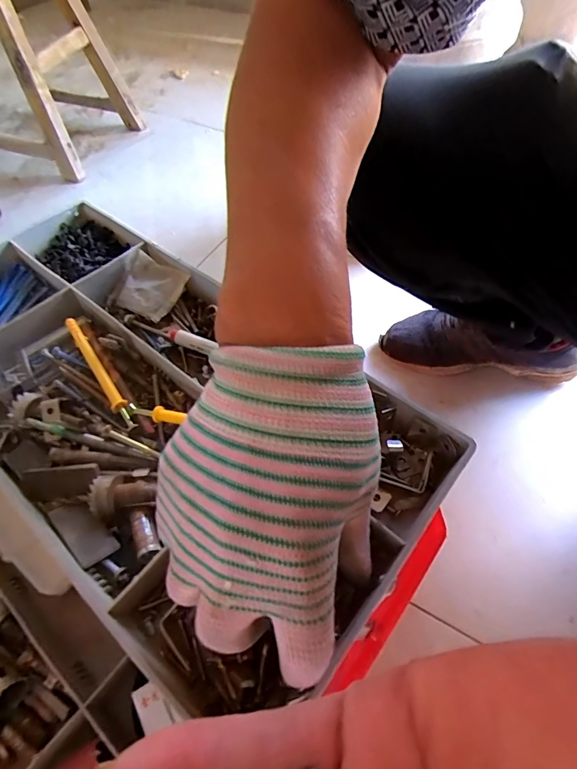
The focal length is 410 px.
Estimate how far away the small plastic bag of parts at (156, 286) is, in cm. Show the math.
Edge pixels: (125, 265), (181, 295)
True span ≈ 5.6 cm
Span in pixels = √((181 - 125)² + (295 - 265)²) = 64 px
Depth = focal length × true span / span in pixels = 410 × 5.6 / 64 = 35.9 cm
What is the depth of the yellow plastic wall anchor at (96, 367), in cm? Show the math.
Edge pixels: (65, 320), (133, 427)
True span ≈ 9.5 cm
Span in pixels = √((133 - 65)² + (427 - 320)²) = 127 px
Depth = focal length × true span / span in pixels = 410 × 9.5 / 127 = 30.7 cm
